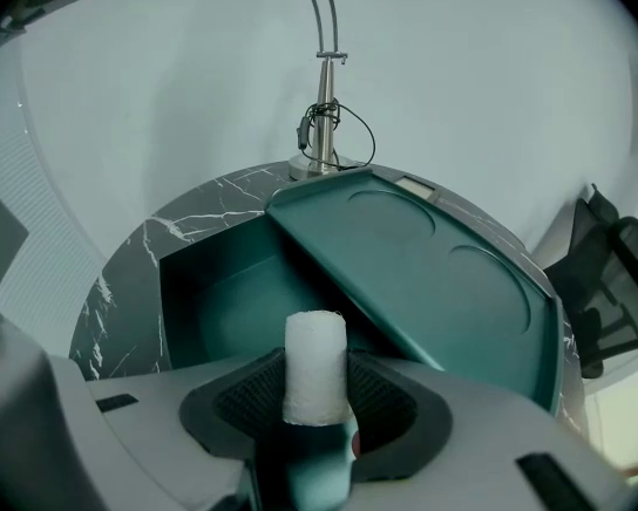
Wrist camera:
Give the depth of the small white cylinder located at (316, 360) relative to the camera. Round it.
0.09m, roughly.
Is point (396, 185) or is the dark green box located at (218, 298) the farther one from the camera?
My answer is point (396, 185).
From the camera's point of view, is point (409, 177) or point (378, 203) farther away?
I'd go with point (409, 177).
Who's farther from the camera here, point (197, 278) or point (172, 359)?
Point (197, 278), it's more distant.
